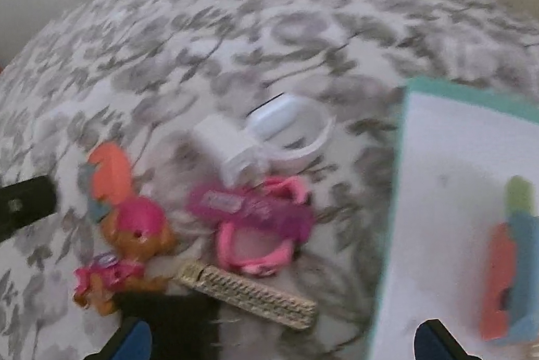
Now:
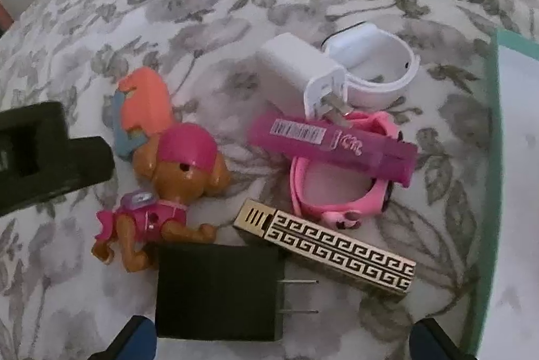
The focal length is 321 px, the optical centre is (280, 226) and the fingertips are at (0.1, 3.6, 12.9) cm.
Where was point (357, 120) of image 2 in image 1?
[273, 186]
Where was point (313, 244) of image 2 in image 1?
[233, 292]
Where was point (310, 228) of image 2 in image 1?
[231, 279]
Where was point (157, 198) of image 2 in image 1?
[119, 258]
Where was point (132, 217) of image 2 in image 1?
[101, 274]
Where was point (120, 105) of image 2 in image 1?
[90, 176]
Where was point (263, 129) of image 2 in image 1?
[196, 201]
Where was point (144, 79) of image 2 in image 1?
[108, 153]
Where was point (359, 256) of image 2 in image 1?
[269, 300]
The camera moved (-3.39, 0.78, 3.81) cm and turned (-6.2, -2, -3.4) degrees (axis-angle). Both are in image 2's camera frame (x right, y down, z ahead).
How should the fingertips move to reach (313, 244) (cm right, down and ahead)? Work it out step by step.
In image 1: (233, 292)
Lens distortion: small
Without the rotation = (233, 292) rotated by (6.2, 2, 3.4) degrees = (242, 254)
Shift in x = 242 - 313 = -71 px
Pixels from centre = 242 - 280 = -38 px
Depth = (focal length × move right - pixels from centre × move ahead) / shift = (321 × (-3.39) - (-38) × 3.81) / (-71) = (-1088.19 - (-144.78)) / (-71) = -943.41 / (-71) = 13.3 cm
Right of the camera = (x - centre x) × depth / focal length = (313 - 280) × 13.3 / 321 = 1.4 cm
Down from the camera = (y - centre y) × depth / focal length = (244 - 226) × 13.3 / 321 = 0.7 cm
Offset = (right, down, depth) - fingertips = (1.4, 0.7, 13.3) - (0.1, 3.6, 12.9) = (1.3, -2.9, 0.4) cm
Between the fingers? no
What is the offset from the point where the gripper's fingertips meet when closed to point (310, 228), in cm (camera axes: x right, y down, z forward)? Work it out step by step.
In image 1: (231, 279)
Lens distortion: small
Without the rotation = (231, 279) rotated by (6.2, 2, 3.4) degrees = (241, 241)
Shift in x = 241 - 310 = -69 px
Pixels from centre = 241 - 280 = -39 px
Depth = (focal length × move right - pixels from centre × move ahead) / shift = (321 × (-3.39) - (-39) × 3.81) / (-69) = (-1088.19 - (-148.59)) / (-69) = -939.6 / (-69) = 13.6 cm
Right of the camera = (x - centre x) × depth / focal length = (310 - 280) × 13.6 / 321 = 1.3 cm
Down from the camera = (y - centre y) × depth / focal length = (228 - 226) × 13.6 / 321 = 0.1 cm
Offset = (right, down, depth) - fingertips = (1.3, 0.1, 13.6) - (0.1, 3.6, 12.9) = (1.2, -3.5, 0.7) cm
Between the fingers? no
